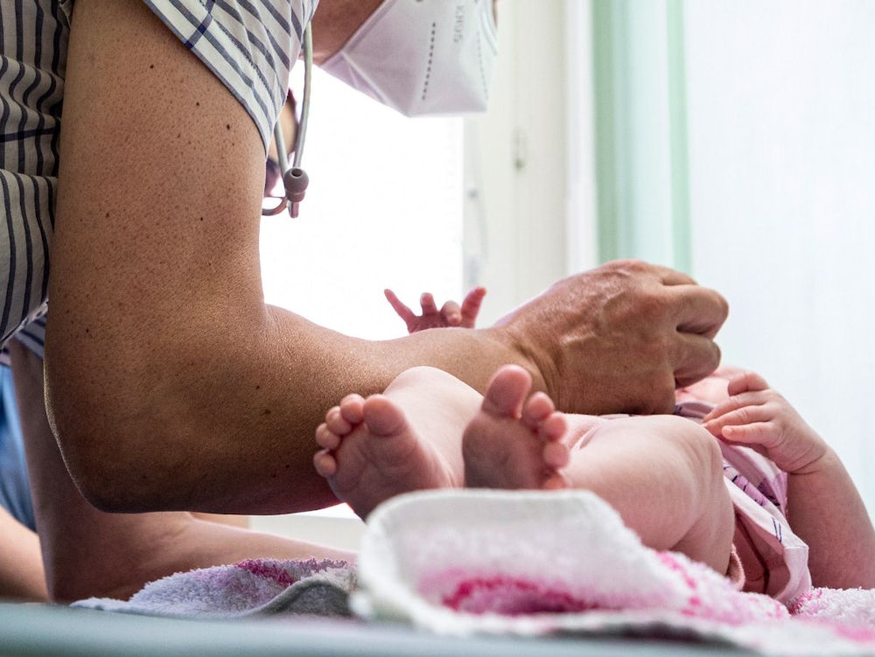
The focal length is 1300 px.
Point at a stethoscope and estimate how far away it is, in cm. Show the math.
Pixel: (295, 171)
Opposite edges: (290, 213), (309, 26)
Size in the image = √((309 − 290)² + (213 − 26)²) = 188 px
Real size ≈ 12.0 cm
Depth = focal length × real size ÷ size in the image = 1300 × 12.0 ÷ 188 = 83.0 cm
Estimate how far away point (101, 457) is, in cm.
66.9
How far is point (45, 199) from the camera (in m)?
0.711
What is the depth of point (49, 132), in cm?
72.1
